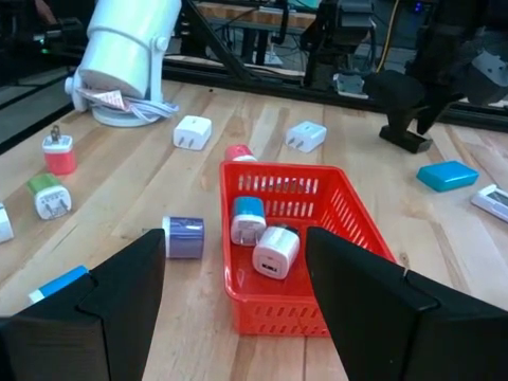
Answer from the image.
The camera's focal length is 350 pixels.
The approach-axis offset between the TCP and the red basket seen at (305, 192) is 20.9 cm.
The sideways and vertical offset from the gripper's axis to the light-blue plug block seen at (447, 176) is 26.7 cm to the right and 7.4 cm down.
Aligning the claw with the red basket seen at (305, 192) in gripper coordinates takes 7.8 cm to the right and 6.3 cm down.
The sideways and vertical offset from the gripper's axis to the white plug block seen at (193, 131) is 3.4 cm to the left and 3.2 cm down.
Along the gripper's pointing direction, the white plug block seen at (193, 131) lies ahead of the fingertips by 33.7 cm.
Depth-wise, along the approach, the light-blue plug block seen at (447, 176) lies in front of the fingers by 28.7 cm.
